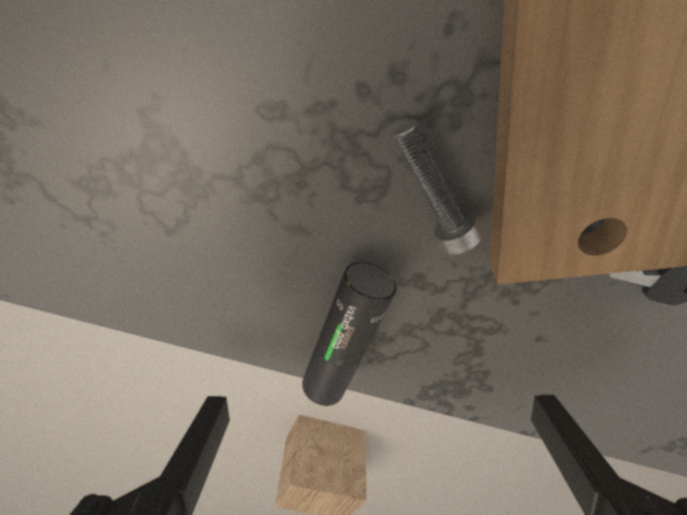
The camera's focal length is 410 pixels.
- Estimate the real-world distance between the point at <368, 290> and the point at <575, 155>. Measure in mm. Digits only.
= 78
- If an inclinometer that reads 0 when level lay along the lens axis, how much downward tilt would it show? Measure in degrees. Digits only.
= 53
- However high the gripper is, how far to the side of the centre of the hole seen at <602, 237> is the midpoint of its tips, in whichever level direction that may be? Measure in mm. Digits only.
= 91
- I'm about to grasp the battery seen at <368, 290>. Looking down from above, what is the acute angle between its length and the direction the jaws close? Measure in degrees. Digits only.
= 72
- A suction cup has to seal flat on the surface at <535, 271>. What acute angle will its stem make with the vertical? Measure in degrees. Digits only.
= 0
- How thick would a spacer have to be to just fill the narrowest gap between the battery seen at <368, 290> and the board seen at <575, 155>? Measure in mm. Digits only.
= 37
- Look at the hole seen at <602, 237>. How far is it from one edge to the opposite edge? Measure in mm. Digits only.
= 15
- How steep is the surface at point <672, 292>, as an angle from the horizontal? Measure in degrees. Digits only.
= 0
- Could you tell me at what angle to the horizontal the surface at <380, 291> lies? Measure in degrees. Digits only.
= 90
